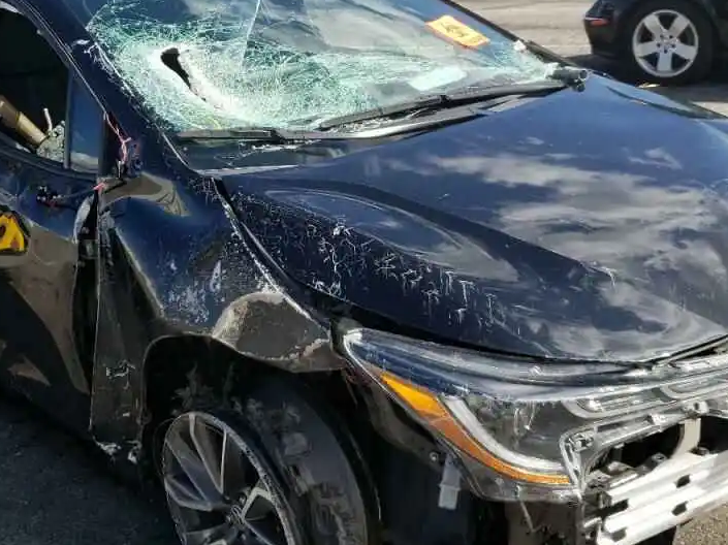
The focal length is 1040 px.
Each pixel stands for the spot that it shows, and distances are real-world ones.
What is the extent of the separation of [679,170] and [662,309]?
0.67 metres

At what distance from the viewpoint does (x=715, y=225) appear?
2675mm

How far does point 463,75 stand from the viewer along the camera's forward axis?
362 cm

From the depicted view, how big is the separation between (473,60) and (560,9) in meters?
10.4

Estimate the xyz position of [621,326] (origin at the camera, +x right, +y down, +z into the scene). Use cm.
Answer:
(57, 12, 233)

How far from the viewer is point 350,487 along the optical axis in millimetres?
2410

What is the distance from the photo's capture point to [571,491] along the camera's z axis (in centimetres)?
217

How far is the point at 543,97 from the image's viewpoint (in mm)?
3520

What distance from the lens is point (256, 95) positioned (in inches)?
125

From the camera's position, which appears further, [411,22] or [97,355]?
[411,22]

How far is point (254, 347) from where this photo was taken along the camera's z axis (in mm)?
2459

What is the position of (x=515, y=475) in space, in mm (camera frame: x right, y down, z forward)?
(307, 410, 2158)

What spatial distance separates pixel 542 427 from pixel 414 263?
469 mm

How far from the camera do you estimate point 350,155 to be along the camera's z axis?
9.44 feet

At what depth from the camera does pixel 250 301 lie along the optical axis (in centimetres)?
248

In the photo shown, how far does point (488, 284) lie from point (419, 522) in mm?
567

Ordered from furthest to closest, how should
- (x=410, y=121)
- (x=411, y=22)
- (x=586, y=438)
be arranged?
(x=411, y=22) > (x=410, y=121) > (x=586, y=438)

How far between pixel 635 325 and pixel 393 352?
546 mm

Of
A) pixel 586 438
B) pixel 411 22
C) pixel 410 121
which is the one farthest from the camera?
pixel 411 22

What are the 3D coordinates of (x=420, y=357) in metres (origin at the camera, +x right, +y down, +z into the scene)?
(0.12, 0.18, 2.24)

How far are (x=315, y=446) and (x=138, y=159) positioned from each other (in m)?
0.95

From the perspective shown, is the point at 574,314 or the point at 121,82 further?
the point at 121,82
